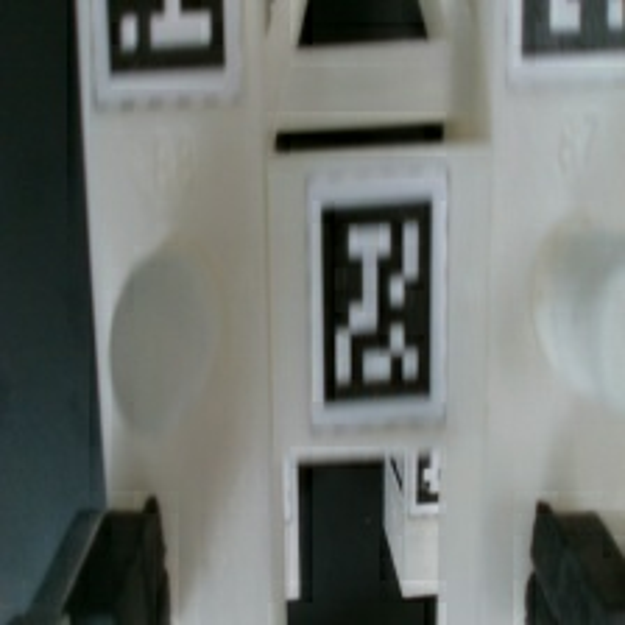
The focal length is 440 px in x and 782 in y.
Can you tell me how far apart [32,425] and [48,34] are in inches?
3.68

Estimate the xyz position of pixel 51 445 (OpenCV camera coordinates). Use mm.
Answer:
(-116, 34, 194)

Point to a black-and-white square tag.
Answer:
(375, 288)

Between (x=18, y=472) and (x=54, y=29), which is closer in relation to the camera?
(x=54, y=29)

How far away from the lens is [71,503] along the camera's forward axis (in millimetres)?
198

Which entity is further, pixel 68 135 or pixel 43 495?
pixel 43 495

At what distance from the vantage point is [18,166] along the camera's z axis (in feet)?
0.584

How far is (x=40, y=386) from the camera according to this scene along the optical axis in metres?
0.190

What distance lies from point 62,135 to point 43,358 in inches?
2.16

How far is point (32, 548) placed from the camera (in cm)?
20.1

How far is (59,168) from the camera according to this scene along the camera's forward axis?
0.177 meters

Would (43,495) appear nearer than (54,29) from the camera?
No

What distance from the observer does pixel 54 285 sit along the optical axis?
0.604 ft

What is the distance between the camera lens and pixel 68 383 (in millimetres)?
190

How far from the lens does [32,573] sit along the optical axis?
20.2cm

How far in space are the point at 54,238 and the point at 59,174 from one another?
0.015 m

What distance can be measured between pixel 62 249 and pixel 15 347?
34mm

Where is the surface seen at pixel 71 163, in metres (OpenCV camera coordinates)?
(-0.098, -0.032, 0.177)
